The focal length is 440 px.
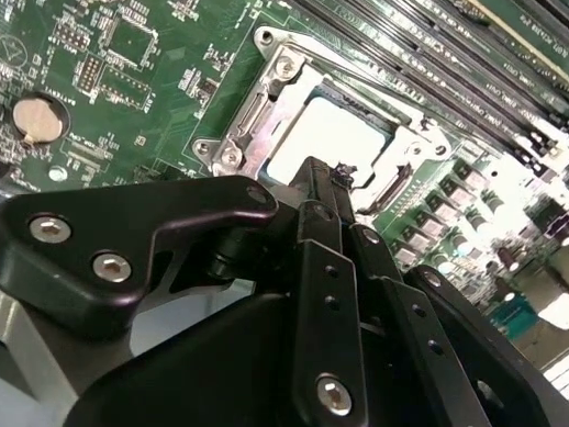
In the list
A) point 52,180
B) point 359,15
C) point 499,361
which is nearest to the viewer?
point 499,361

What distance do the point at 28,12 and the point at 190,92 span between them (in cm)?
6.7

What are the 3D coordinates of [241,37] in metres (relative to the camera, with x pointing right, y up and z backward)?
(-0.017, 0.070, -0.173)

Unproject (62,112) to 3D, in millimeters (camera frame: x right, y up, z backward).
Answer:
(-95, 43, -184)

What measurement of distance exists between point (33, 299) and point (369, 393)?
0.188 ft

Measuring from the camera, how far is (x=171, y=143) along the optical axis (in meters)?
0.196

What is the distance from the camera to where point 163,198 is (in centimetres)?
9.3

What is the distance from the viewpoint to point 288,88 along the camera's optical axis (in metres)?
0.177

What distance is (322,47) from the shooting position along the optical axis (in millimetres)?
175

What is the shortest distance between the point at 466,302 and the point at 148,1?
15.4 cm

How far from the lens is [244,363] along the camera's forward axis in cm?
7.1

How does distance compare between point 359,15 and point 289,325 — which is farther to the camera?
point 359,15

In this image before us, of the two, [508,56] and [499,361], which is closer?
[499,361]

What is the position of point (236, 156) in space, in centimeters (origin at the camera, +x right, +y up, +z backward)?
(-2.1, 2.5, -19.2)

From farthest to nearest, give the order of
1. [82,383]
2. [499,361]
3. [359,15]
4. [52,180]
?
[52,180], [359,15], [499,361], [82,383]

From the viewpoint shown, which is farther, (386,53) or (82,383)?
(386,53)

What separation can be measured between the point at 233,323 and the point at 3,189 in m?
0.176

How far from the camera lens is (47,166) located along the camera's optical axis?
20.0cm

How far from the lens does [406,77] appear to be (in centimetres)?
18.1

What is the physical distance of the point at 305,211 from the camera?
119 mm

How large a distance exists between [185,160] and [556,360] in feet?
0.715

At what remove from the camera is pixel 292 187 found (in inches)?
6.29

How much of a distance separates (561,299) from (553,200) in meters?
0.050
